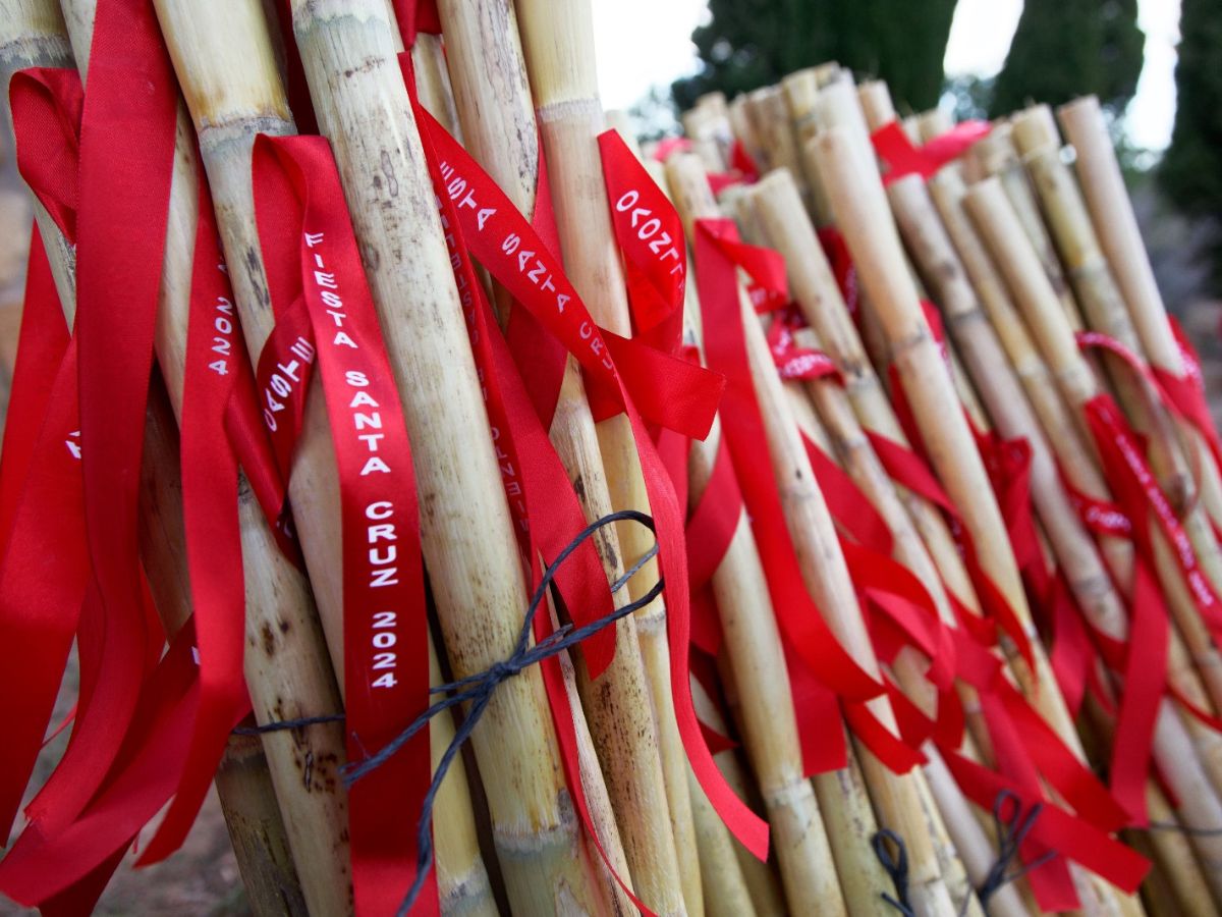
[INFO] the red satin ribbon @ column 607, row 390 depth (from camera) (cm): 57.4
